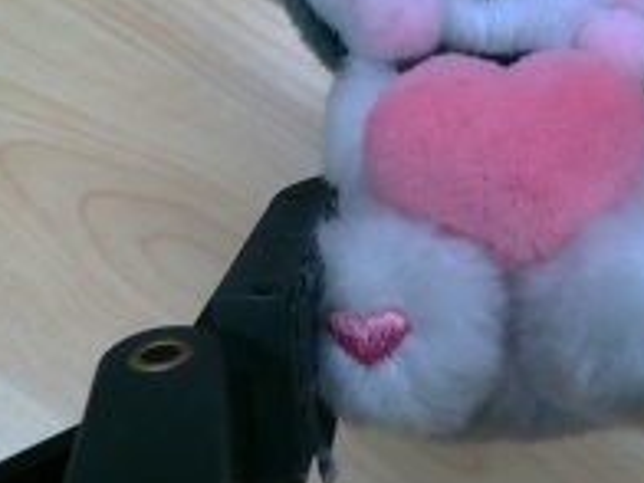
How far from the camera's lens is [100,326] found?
19.3 centimetres

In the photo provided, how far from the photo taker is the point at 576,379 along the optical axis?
6.8 centimetres

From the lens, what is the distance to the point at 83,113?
0.699 ft

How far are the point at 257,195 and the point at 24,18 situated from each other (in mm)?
93

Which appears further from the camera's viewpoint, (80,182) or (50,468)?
(80,182)

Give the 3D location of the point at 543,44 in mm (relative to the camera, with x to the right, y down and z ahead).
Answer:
(23, -21, 71)

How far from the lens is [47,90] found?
21.7 centimetres

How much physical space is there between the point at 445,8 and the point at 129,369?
0.157 feet

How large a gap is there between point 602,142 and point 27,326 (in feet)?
0.55

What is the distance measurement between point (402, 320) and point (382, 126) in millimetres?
20

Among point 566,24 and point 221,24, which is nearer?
point 566,24

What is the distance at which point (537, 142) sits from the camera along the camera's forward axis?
0.07 m

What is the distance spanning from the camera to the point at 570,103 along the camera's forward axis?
6.6 cm

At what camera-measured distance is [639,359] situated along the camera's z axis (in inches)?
2.56

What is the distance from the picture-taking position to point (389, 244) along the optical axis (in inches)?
2.90

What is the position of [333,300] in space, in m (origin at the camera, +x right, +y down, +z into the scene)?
(0.002, 0.006, 0.079)

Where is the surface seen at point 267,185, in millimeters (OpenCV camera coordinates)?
(-14, -15, 199)

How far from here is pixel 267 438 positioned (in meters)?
0.08

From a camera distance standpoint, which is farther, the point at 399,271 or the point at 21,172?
the point at 21,172

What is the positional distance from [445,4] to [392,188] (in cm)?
2.0
